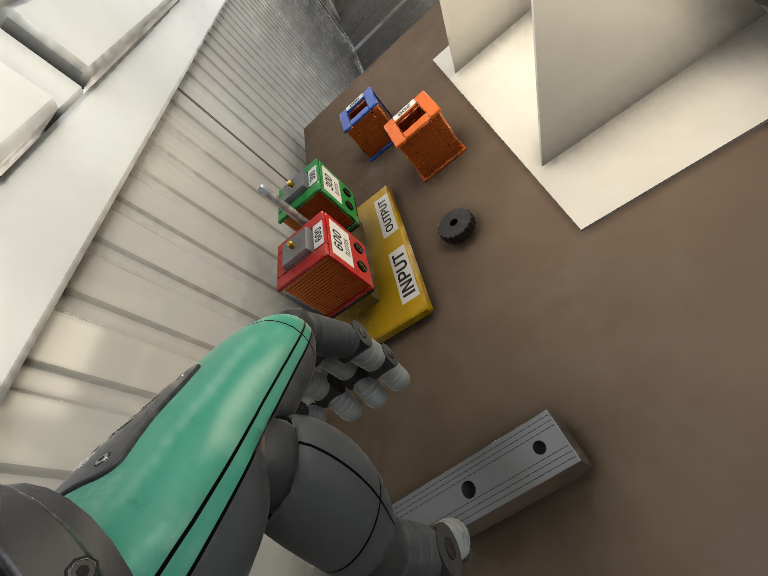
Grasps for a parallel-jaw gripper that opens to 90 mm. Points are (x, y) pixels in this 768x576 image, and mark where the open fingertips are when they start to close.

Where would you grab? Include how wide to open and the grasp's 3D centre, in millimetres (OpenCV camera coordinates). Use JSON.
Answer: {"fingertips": [[436, 249], [485, 209]], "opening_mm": 58, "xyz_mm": [73, -55, 354]}

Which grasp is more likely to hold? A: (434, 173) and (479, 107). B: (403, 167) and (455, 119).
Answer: B

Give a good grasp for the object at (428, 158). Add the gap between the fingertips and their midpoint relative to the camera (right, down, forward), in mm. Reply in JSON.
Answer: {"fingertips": [[397, 161], [453, 113]], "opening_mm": 79, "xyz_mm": [46, -170, 420]}

